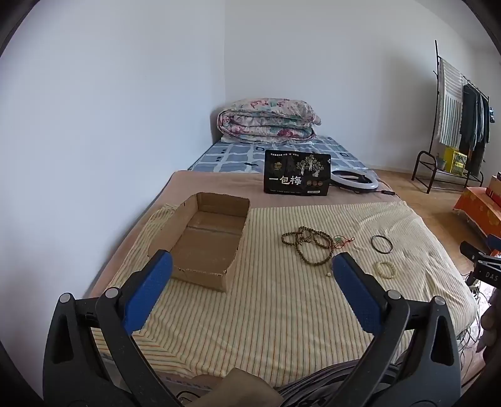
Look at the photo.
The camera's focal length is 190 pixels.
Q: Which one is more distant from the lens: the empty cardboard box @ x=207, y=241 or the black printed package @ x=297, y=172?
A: black printed package
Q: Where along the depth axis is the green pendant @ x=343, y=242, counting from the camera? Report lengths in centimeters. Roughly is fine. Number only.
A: 44
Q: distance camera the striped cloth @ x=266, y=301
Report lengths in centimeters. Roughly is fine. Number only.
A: 32
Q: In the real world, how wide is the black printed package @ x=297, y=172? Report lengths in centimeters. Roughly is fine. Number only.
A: 15
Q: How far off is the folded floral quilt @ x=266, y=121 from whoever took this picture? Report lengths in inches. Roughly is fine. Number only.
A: 51
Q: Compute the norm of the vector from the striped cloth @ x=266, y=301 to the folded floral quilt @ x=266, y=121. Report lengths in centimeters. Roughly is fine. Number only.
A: 123
